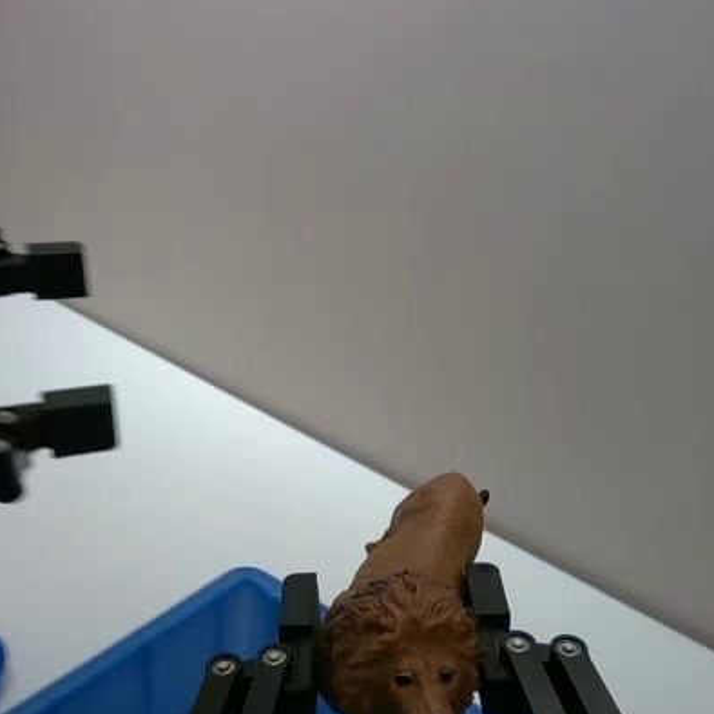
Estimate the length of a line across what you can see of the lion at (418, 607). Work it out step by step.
Actual size ≈ 2.9 cm
Edge pixels: (334, 603), (471, 610)
Apparent size = √((471 − 334)² + (610 − 603)²) = 137 px
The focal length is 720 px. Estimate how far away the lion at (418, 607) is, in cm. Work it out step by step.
Distance = focal length × actual size ÷ apparent size = 720 × 2.9 ÷ 137 = 15.2 cm
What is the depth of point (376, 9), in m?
0.49
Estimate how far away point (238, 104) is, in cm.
58.9
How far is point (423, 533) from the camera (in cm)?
16.6
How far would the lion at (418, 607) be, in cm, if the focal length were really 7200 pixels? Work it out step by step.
Distance = focal length × actual size ÷ apparent size = 7200 × 2.9 ÷ 137 = 152.4 cm
